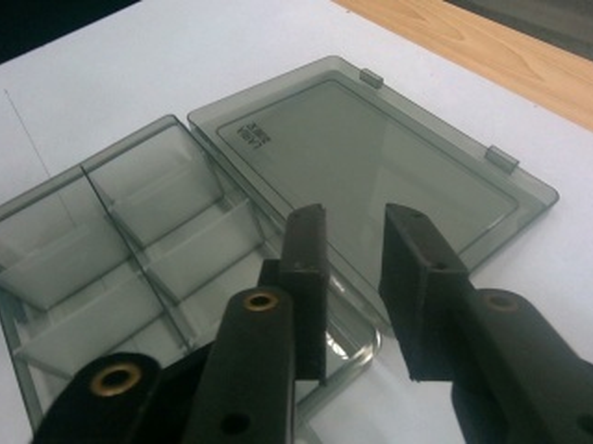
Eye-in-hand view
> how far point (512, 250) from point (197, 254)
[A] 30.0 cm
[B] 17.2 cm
B
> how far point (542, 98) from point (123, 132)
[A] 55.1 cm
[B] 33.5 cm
B
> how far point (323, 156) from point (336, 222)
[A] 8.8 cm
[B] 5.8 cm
B
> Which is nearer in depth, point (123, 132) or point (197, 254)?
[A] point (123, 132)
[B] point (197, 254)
B
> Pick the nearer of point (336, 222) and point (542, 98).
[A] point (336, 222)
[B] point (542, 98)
A
